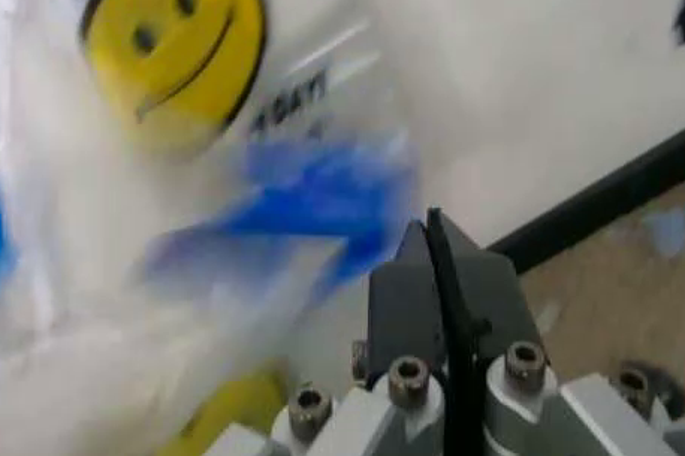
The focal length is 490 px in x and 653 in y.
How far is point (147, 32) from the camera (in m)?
0.352
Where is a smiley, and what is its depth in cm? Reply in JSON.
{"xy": [172, 24], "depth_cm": 36.2}
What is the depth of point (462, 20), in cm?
42.4
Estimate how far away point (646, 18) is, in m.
0.435
